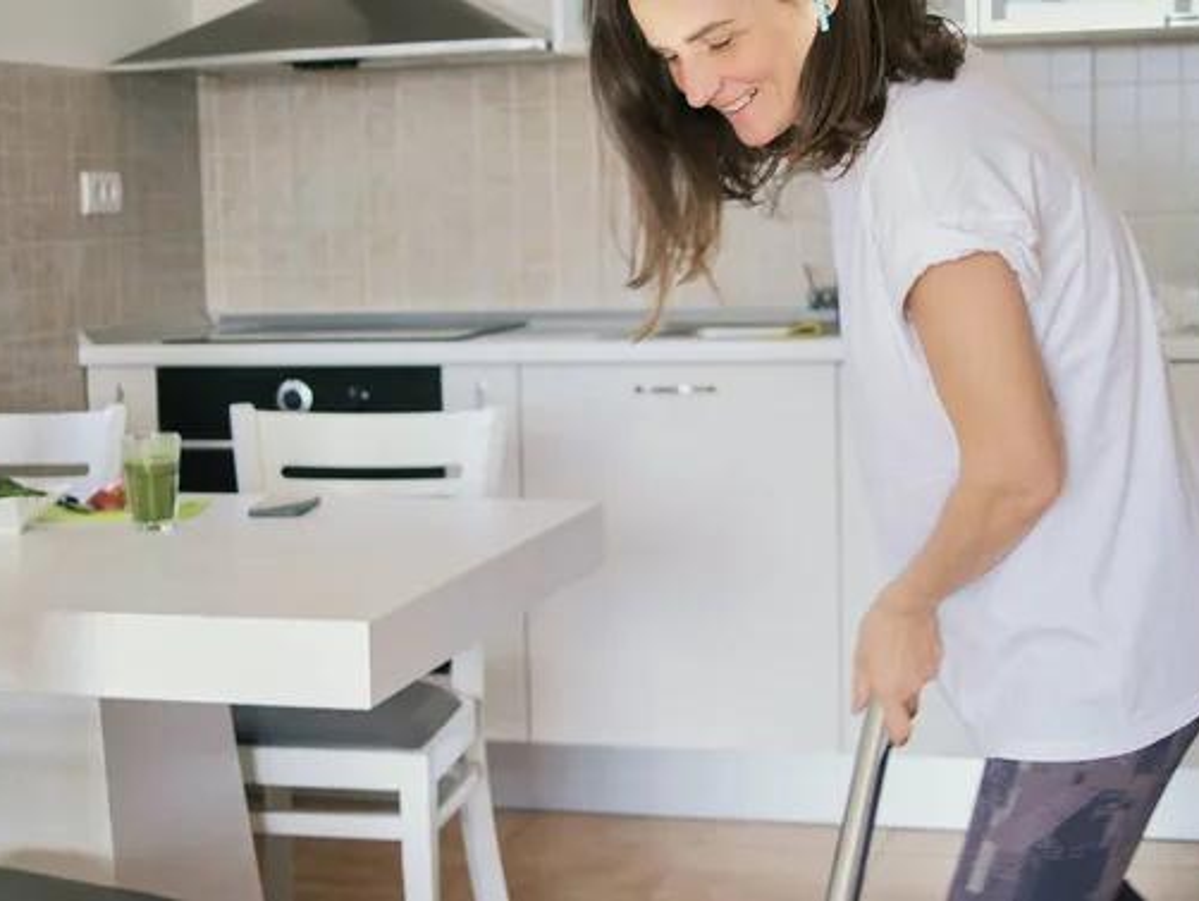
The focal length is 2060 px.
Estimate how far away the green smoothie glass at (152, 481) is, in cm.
248.0
